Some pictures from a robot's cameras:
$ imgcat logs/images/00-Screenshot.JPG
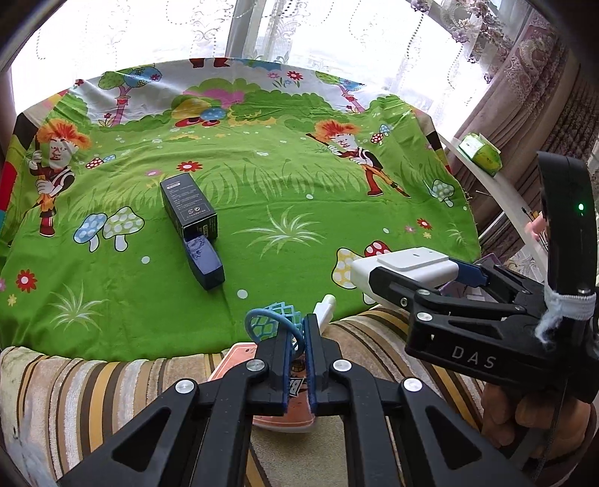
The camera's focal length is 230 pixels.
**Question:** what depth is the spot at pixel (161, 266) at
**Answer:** 20.9 cm

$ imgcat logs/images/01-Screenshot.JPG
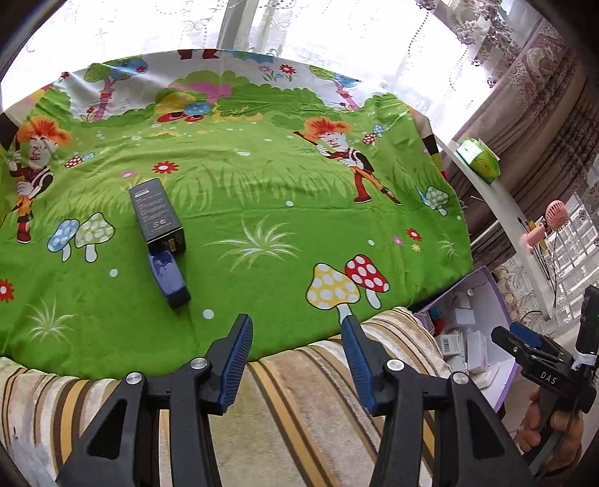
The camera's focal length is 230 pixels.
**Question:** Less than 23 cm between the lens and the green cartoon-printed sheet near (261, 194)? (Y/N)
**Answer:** N

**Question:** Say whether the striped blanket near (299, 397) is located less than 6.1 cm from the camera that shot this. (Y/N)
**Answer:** N

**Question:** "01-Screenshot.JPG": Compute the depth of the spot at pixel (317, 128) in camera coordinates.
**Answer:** 44.6 cm

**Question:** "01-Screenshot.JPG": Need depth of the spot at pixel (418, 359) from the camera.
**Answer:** 16.6 cm

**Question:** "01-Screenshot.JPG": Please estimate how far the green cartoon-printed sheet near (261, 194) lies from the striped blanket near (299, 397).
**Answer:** 24.6 cm

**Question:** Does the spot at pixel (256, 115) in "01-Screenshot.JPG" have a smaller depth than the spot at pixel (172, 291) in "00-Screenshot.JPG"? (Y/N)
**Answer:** N

